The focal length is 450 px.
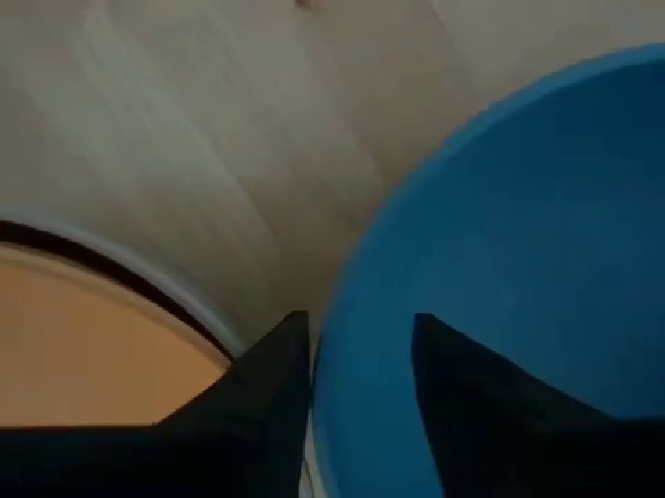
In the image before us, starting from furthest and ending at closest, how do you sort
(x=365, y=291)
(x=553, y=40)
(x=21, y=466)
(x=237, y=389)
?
(x=553, y=40), (x=365, y=291), (x=237, y=389), (x=21, y=466)

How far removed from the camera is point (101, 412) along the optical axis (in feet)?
0.563

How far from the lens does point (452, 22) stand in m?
0.143

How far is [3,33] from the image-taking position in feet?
0.468

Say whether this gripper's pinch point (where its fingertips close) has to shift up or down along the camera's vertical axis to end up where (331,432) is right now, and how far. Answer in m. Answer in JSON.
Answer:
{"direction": "down", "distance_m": 0.028}

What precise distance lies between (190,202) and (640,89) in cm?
13.3

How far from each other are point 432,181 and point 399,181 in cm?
3.4

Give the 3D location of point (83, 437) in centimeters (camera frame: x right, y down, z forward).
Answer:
(-2.0, 1.5, 3.5)

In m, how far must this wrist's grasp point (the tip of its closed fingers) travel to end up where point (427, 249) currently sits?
0.035

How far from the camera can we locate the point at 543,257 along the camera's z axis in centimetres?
14.2

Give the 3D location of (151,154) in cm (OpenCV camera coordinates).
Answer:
(-6.2, -3.2, 15.1)

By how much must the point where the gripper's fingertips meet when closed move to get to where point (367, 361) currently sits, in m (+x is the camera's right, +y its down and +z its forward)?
(0.004, 0.012, 0.017)

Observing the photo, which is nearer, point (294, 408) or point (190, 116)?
point (294, 408)

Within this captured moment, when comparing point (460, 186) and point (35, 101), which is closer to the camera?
point (460, 186)

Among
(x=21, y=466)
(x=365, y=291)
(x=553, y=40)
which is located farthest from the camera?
(x=553, y=40)

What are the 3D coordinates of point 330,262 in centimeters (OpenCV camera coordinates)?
(-0.1, 0.5, 15.8)

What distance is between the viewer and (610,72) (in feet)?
0.358

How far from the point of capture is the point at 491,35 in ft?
0.471

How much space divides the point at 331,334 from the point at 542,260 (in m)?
0.073

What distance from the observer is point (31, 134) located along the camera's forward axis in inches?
5.86

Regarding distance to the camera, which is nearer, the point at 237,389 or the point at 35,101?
the point at 237,389

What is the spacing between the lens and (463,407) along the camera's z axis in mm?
73

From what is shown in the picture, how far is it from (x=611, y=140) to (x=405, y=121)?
59 millimetres

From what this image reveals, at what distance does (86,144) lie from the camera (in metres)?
0.150

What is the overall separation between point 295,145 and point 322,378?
78mm

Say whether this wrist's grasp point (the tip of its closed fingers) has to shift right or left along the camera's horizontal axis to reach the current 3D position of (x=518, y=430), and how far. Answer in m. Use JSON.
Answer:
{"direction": "right", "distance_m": 0.018}

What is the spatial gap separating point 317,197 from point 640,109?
9.3 centimetres
